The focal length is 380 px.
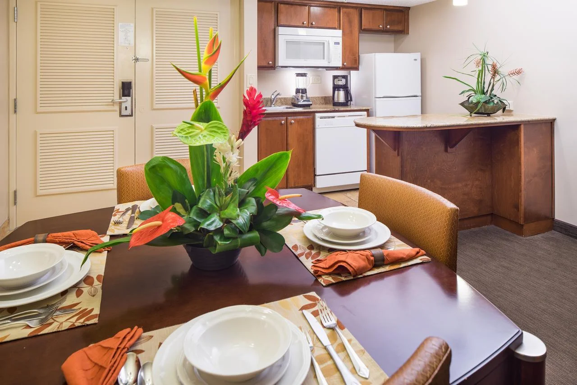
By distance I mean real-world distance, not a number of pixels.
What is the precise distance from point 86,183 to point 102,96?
829 millimetres

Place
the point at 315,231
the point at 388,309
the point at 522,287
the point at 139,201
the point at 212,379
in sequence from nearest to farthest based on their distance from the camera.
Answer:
the point at 212,379, the point at 388,309, the point at 315,231, the point at 139,201, the point at 522,287

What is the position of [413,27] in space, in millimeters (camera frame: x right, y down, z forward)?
(1646, -2168, 5012)

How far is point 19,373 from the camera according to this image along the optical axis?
56cm

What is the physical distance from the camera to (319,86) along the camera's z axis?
510 centimetres

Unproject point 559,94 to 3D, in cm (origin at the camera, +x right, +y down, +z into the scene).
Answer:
(218, -79, 307)

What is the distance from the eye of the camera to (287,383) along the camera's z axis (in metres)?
0.52

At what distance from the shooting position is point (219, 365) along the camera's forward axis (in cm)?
57

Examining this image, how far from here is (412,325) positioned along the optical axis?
671 millimetres

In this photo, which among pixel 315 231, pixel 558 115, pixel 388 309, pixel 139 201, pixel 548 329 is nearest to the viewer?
pixel 388 309

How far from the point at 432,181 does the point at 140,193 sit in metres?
2.33

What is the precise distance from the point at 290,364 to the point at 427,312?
295 mm

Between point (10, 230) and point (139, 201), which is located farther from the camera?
point (10, 230)

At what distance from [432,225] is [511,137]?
2448mm

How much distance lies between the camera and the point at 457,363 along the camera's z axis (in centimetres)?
57

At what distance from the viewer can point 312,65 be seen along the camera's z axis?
15.2ft

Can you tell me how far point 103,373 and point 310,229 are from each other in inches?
26.0

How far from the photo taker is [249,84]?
3904mm

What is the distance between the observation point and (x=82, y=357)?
57cm

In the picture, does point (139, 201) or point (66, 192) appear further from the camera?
point (66, 192)

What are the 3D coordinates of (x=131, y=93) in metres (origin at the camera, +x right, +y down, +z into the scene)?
(-1.49, -0.93, 3.61)

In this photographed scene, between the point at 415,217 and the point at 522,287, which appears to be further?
the point at 522,287

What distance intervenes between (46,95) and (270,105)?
93.1 inches
